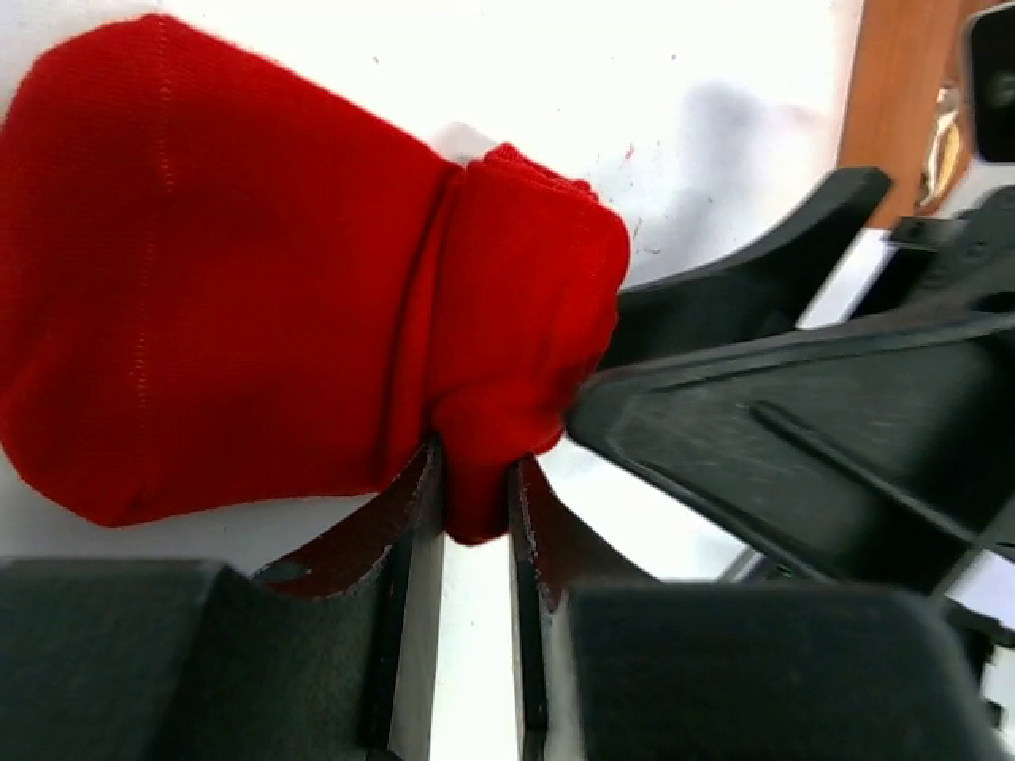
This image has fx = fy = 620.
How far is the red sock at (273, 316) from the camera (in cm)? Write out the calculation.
Real size ≈ 8.0 cm
Opposite edges: (200, 511), (353, 104)
Size in pixels = √((353 − 200)² + (511 − 104)²) = 435 px
Distance from the camera = focal length × real size / size in pixels = 620 × 8.0 / 435 = 11.4 cm
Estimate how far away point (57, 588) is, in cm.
3.3
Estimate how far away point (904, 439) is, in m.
0.122
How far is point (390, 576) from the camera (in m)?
0.073
